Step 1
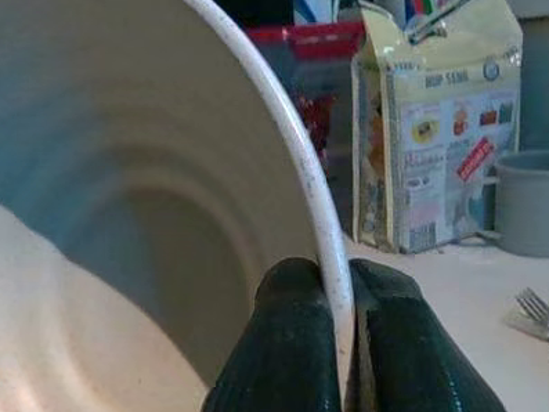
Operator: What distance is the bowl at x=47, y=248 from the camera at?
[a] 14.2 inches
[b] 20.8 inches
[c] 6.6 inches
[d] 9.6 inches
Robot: c
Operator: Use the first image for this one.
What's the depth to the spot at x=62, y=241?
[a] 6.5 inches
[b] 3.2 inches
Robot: a
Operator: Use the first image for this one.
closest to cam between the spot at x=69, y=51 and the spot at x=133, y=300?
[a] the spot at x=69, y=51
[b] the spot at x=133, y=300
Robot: a
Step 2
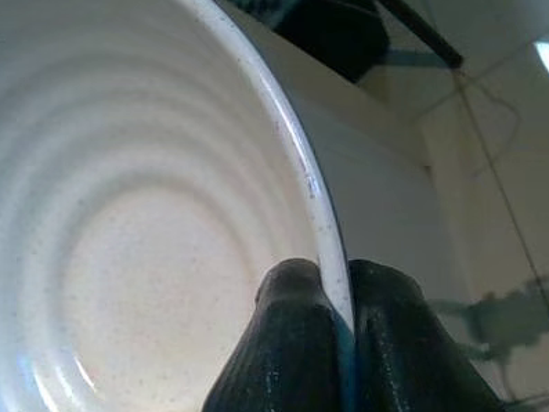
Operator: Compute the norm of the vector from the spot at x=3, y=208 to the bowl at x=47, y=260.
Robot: 0.8 inches
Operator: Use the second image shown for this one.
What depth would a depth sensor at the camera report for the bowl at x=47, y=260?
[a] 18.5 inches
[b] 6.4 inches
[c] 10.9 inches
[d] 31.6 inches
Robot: b
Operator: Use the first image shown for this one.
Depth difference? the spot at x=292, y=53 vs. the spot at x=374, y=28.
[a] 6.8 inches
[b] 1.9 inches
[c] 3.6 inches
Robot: c
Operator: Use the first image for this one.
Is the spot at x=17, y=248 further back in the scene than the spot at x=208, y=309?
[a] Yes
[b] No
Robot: a
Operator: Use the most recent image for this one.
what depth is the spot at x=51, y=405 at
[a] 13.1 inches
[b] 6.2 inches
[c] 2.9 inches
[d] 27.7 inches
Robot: b
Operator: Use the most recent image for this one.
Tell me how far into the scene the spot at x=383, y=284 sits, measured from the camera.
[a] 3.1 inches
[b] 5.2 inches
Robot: a
